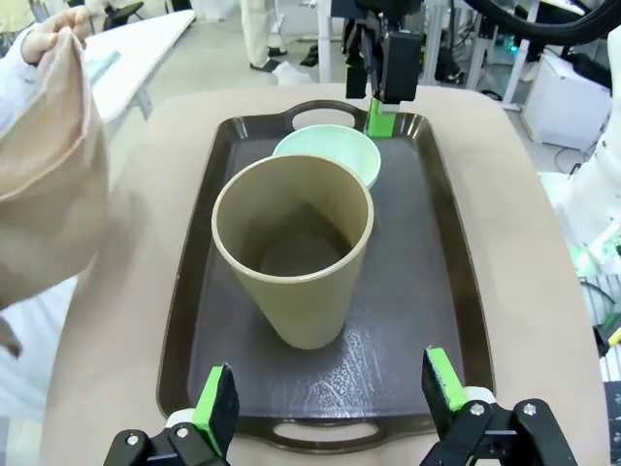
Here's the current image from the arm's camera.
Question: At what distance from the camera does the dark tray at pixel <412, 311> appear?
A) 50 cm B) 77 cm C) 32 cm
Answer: C)

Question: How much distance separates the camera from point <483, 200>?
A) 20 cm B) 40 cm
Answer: B)

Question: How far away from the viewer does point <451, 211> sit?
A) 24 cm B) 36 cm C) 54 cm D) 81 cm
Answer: B)

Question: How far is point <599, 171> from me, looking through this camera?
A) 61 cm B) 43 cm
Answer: B)

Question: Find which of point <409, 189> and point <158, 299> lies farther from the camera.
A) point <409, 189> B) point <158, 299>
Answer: A)

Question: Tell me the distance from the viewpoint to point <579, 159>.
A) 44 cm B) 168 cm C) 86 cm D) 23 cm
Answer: B)

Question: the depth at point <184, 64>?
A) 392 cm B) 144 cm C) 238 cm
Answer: C)

